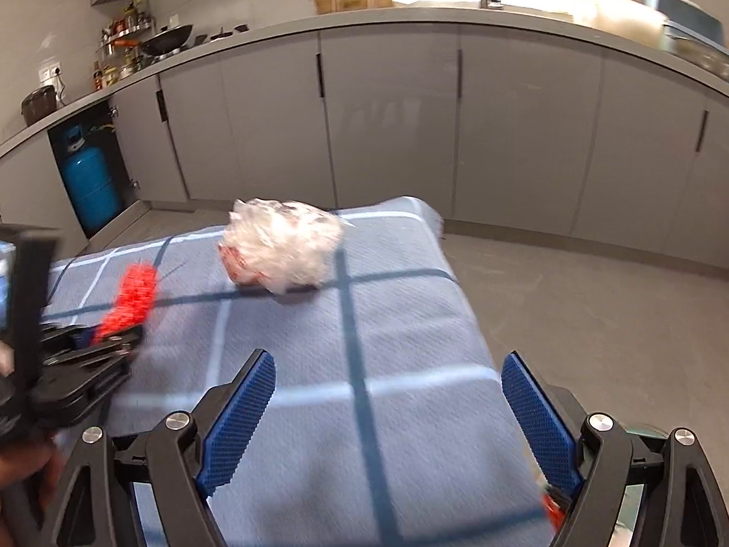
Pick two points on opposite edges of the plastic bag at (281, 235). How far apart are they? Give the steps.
True size ≈ 7.4 cm
Edges: (268, 289), (290, 201)
Size in the image = √((290 − 268)² + (289 − 201)²) = 91 px
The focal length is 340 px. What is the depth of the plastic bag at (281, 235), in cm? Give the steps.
Distance from the camera = focal length × true size ÷ size in the image = 340 × 7.4 ÷ 91 = 27.6 cm
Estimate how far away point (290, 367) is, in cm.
21.8
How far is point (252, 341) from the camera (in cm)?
23.5
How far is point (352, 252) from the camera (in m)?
0.317
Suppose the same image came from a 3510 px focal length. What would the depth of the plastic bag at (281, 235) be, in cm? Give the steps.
Distance from the camera = focal length × true size ÷ size in the image = 3510 × 7.4 ÷ 91 = 285.4 cm
